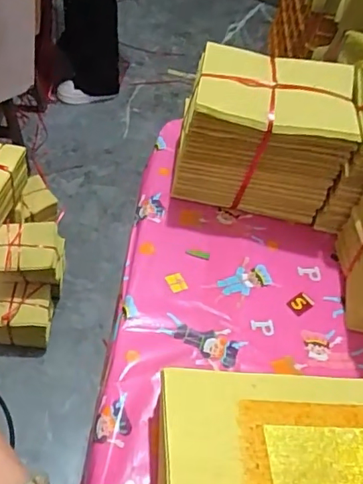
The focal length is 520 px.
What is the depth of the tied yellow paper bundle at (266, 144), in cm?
57.3
